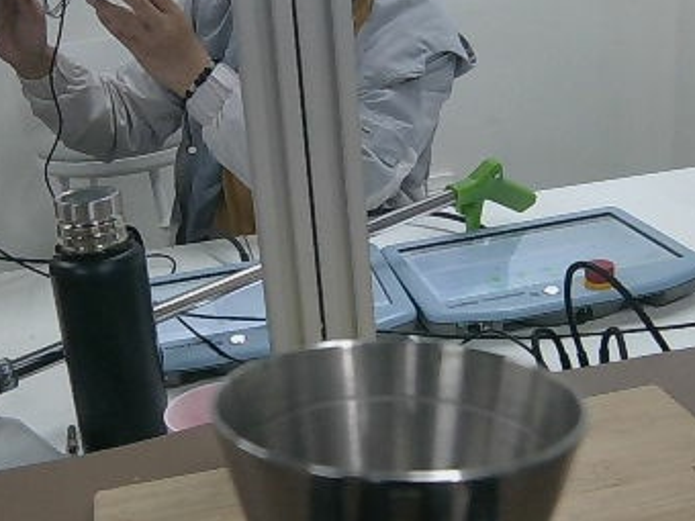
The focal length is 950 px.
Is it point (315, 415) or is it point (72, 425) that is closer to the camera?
point (315, 415)

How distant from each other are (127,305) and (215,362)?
0.609 feet

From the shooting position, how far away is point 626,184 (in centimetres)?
134.1

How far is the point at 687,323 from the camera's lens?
0.92m

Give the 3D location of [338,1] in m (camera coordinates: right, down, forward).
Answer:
(-0.005, -0.137, 0.499)

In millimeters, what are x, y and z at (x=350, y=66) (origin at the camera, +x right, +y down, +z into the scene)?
(2, -105, 513)

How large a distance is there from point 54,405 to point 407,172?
613mm

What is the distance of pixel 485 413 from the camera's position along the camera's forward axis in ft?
0.48

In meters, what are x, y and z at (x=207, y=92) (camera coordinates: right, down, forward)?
(-0.175, -0.210, 1.180)

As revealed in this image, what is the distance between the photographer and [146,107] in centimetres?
141.0

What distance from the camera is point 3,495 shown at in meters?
0.55

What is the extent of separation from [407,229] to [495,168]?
5.61 inches

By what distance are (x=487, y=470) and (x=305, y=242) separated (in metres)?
0.43

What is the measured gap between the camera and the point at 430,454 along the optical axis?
14.7 centimetres

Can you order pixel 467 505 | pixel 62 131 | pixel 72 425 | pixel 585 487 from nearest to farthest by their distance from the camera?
pixel 467 505
pixel 585 487
pixel 72 425
pixel 62 131

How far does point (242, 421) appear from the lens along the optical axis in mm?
142

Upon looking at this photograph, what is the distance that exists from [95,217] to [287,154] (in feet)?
0.73

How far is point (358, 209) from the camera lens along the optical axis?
0.54 metres

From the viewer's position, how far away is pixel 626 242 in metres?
1.05

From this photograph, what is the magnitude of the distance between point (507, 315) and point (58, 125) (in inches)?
29.19

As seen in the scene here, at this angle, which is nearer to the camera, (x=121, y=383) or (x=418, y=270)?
(x=121, y=383)

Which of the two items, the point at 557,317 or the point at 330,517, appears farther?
the point at 557,317

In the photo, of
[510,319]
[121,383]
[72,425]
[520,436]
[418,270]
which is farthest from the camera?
[418,270]
